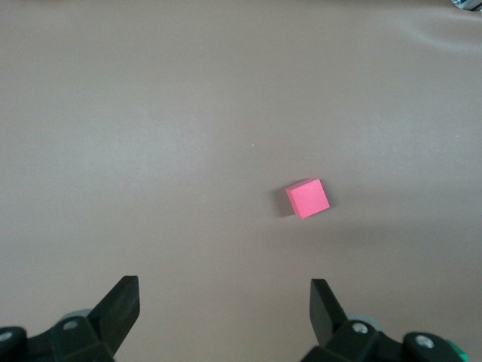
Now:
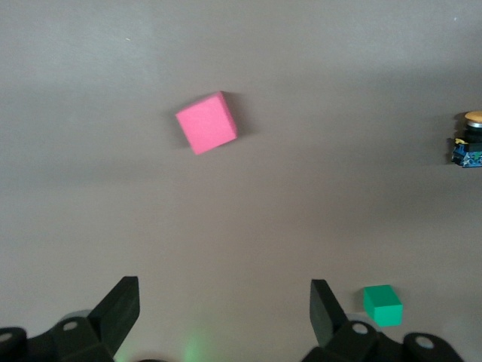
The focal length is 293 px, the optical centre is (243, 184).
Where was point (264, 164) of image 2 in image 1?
[340, 229]
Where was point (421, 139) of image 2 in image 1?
[450, 211]
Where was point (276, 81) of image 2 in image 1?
[347, 172]
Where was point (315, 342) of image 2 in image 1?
on the gripper
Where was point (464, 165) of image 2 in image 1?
out of view
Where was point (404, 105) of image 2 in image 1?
[434, 187]
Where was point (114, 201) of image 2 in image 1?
[224, 260]
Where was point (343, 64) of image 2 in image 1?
[390, 161]
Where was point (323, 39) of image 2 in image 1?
[376, 146]
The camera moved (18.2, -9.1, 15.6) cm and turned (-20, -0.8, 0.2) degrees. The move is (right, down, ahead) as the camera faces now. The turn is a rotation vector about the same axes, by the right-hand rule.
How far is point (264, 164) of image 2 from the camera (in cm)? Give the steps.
Match in image 1: (340, 229)
Lens distortion: small
Corrected for the turn = (340, 229) rotated by (20, 0.8, -0.2) degrees = (345, 125)
Shift in x = 345 - 264 = 81 px
Pixels from centre = 345 - 243 = 102 px
Depth = (focal length * move right - pixels from centre * move ahead) / shift = (293 * 18.2 - 102 * 15.6) / 81 = (5332.6 - 1591.2) / 81 = 3741.4 / 81 = 46.2 cm
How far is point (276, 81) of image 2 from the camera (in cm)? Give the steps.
Match in image 1: (347, 172)
Lens distortion: small
Corrected for the turn = (347, 172) rotated by (20, 0.8, -0.2) degrees = (360, 63)
Shift in x = 360 - 276 = 84 px
Pixels from centre = 360 - 243 = 117 px
Depth = (focal length * move right - pixels from centre * move ahead) / shift = (293 * 18.2 - 117 * 15.6) / 84 = (5332.6 - 1825.2) / 84 = 3507.4 / 84 = 41.8 cm
